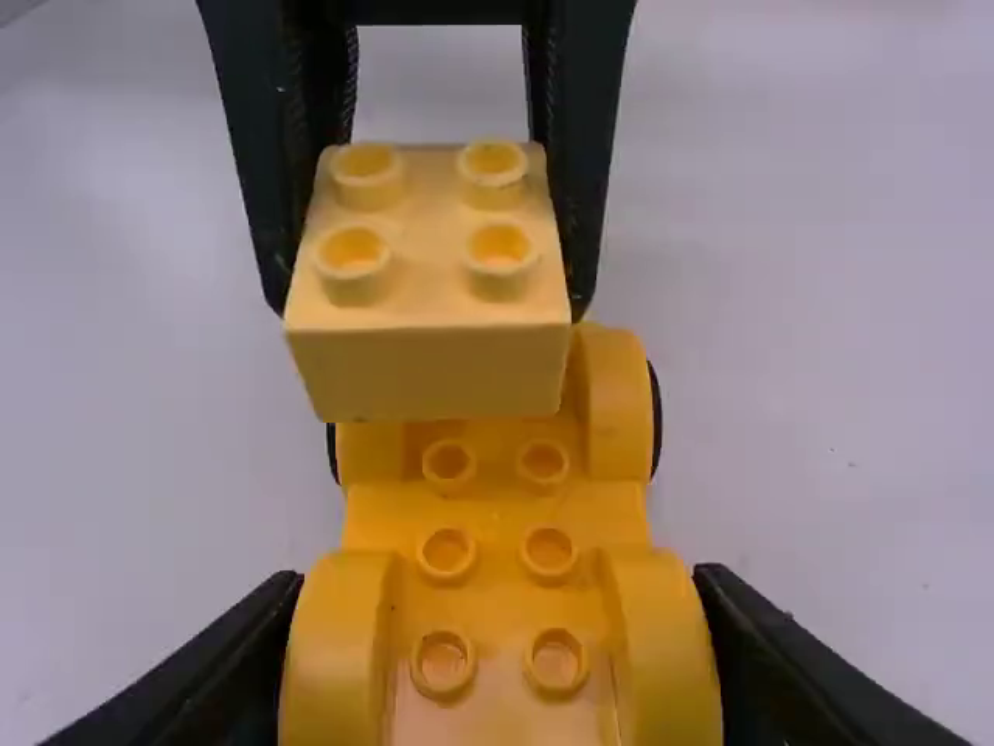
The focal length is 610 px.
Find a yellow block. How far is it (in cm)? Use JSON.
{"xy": [429, 303], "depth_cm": 7.2}
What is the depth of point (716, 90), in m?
0.247
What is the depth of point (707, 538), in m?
0.121
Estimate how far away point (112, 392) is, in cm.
14.6
